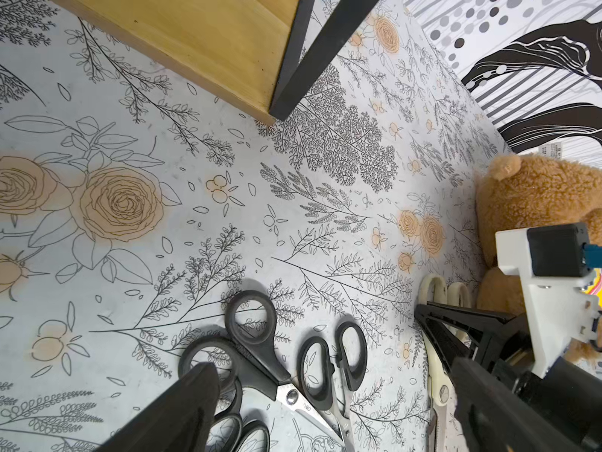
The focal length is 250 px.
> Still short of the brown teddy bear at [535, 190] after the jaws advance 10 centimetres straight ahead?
Yep.
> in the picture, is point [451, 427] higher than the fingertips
Nope.
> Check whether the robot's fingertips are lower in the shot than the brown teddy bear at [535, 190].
Yep.
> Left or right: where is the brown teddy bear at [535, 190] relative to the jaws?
Right.
